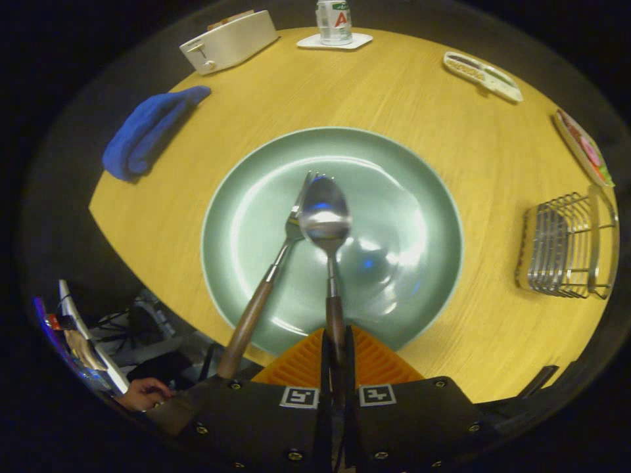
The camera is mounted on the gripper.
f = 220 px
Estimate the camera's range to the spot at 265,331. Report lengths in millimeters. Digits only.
156
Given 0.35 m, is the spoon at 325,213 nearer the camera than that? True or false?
true
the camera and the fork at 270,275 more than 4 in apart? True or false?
true
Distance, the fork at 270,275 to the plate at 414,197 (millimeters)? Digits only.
135
